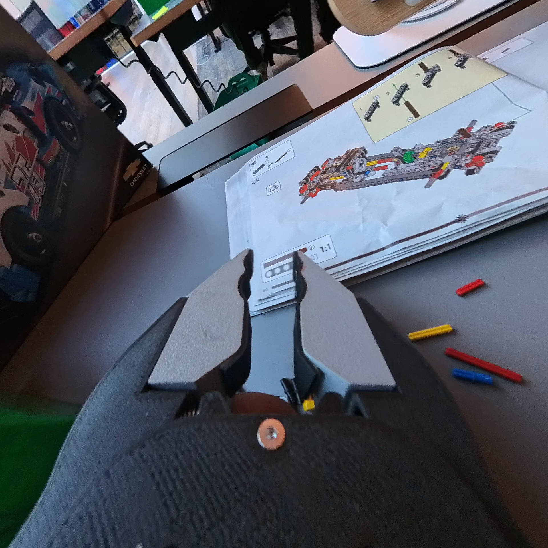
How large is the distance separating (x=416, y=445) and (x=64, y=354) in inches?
13.36

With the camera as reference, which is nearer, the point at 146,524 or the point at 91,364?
the point at 146,524

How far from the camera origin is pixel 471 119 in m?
0.180

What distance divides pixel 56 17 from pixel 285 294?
120.81 inches

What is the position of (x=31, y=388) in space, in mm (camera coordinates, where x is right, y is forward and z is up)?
(-263, 250, -125)

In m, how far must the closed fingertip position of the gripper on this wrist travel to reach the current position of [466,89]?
0.215

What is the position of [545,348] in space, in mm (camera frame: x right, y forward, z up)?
(140, 119, -39)

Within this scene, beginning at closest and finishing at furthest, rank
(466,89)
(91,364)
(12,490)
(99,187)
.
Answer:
(12,490), (466,89), (91,364), (99,187)

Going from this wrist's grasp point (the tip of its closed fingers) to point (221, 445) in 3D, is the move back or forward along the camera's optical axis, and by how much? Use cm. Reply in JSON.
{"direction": "back", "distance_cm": 10.4}

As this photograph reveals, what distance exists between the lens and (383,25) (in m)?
0.214

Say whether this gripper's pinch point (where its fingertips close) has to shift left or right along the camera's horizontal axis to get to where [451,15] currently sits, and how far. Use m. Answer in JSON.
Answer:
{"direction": "right", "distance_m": 0.214}

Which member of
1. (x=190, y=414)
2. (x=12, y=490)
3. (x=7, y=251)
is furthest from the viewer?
(x=7, y=251)

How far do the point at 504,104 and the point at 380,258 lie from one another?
0.155 meters

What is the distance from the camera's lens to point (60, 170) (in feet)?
0.979

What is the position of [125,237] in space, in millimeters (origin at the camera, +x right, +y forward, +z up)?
(-210, 326, 52)

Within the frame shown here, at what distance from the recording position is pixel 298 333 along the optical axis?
0.079 m

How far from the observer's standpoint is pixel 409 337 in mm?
141

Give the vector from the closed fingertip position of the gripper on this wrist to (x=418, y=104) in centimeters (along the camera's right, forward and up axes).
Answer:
(13.0, 5.4, 13.7)

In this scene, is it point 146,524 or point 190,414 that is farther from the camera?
point 190,414

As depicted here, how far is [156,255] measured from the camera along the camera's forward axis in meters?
0.279

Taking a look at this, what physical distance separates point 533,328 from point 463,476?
0.127 m

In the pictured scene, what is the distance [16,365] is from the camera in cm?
28.0

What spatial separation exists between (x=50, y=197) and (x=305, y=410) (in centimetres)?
38.9

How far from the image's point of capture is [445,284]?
14.9cm

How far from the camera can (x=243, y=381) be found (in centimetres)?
7.8

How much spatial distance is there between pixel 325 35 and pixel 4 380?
233.7 centimetres

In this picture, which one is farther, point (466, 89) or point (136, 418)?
point (466, 89)
